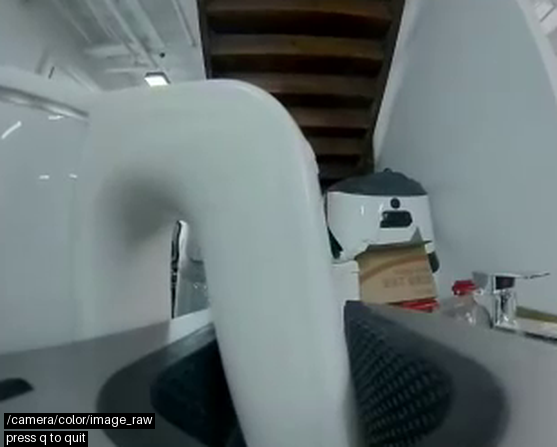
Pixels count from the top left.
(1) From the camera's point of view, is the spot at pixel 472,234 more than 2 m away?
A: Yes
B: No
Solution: B
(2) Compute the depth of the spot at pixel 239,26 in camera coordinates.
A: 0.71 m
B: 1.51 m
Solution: B
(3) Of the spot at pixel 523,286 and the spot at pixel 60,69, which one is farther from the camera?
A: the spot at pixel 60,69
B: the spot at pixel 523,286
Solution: A
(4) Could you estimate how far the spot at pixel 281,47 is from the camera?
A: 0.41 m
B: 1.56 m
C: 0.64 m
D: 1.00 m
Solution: B
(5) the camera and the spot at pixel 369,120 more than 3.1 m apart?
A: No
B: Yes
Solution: A
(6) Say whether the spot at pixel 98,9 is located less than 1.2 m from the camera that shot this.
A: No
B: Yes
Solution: A
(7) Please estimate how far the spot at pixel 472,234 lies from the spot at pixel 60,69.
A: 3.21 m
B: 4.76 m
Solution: A
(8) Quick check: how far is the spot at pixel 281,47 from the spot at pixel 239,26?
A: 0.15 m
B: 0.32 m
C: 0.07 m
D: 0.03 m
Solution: B
